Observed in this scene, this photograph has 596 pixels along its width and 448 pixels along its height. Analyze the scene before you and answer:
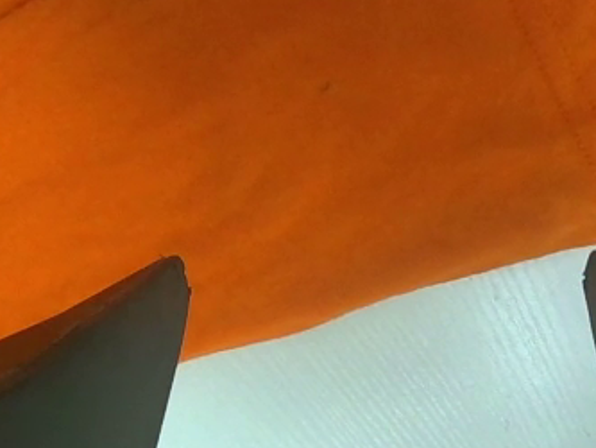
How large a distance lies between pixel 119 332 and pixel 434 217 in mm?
105

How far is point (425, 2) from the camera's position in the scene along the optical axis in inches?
6.50

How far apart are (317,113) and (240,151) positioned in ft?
0.082

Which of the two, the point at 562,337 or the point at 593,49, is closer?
the point at 593,49

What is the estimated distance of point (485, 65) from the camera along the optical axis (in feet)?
0.559

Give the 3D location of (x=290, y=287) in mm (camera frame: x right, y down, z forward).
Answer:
(-2, 19, 218)

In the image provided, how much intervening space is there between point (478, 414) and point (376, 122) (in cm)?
11.8

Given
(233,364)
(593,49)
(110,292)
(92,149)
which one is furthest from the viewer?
(233,364)

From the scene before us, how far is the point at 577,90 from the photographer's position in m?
0.168

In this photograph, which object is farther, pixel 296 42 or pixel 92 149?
pixel 92 149

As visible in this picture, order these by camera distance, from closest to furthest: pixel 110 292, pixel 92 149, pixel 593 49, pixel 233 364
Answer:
1. pixel 110 292
2. pixel 593 49
3. pixel 92 149
4. pixel 233 364

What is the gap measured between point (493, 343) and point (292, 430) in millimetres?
82

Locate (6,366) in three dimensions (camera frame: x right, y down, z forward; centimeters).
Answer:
(-3.7, 1.8, 9.6)

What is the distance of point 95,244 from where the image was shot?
22.2 centimetres

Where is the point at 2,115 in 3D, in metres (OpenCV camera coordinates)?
(-0.080, -0.030, 0.201)

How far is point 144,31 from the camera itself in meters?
0.181

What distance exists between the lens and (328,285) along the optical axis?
0.216 meters

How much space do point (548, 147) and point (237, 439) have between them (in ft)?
0.522

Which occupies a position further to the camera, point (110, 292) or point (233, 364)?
point (233, 364)

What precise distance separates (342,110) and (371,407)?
115mm

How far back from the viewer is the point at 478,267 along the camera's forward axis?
20.4 cm

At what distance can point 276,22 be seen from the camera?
17.4 cm

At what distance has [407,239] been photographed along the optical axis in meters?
0.203
